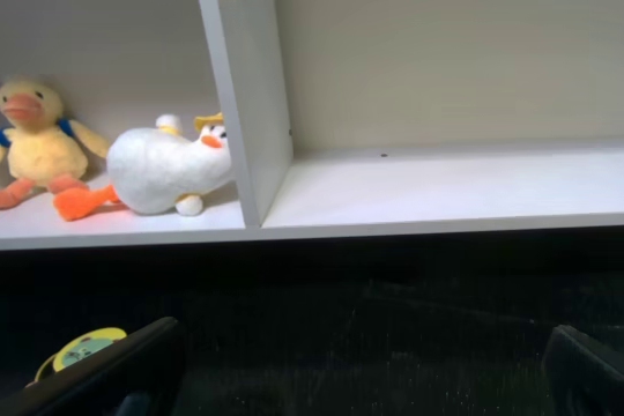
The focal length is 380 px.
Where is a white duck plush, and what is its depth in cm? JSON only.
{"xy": [165, 168], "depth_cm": 31.6}
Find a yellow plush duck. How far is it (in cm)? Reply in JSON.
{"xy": [47, 160], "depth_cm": 38.2}
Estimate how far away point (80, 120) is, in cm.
42.5
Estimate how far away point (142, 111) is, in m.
0.42
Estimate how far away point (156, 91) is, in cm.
41.4
